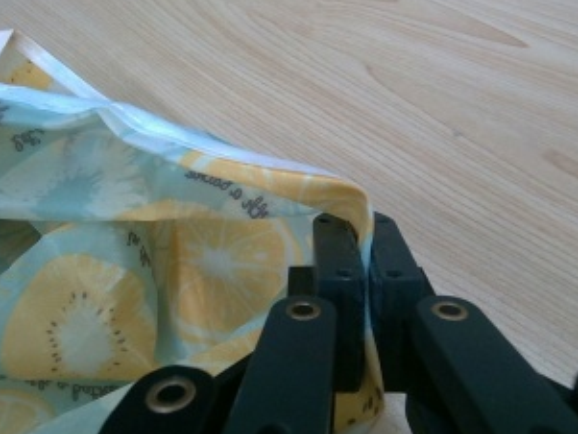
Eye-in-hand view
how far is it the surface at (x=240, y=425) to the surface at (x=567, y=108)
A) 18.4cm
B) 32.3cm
A) 18.4cm
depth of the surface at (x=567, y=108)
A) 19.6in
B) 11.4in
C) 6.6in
C) 6.6in
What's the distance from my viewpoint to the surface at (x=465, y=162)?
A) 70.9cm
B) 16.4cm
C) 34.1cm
B) 16.4cm
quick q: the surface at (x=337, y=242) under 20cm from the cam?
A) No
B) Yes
B) Yes
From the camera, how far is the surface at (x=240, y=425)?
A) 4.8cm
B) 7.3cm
A) 4.8cm
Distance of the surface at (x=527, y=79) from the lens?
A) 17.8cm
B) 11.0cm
A) 17.8cm
